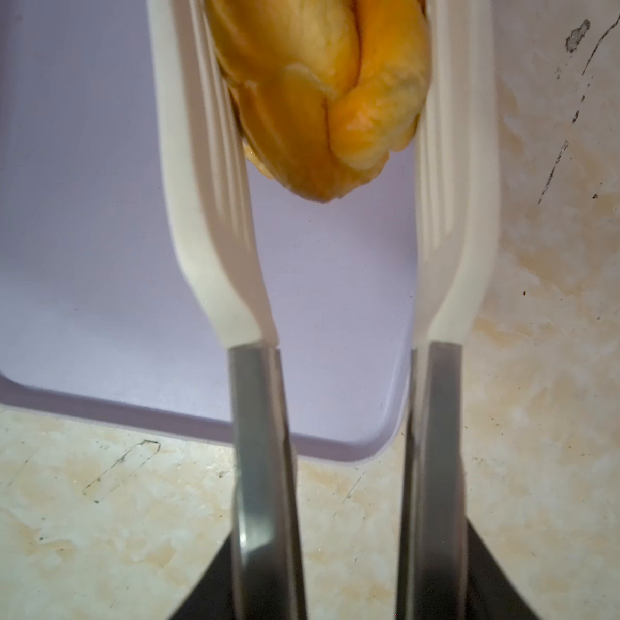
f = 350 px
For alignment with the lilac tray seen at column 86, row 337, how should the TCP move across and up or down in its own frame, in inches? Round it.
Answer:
6 inches to the left, 1 inch down
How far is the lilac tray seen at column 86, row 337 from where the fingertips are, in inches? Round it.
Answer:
8 inches
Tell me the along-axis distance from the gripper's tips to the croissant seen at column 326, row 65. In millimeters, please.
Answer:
33 millimeters
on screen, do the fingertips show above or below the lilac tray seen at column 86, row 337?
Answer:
below
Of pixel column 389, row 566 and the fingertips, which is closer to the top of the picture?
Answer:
the fingertips
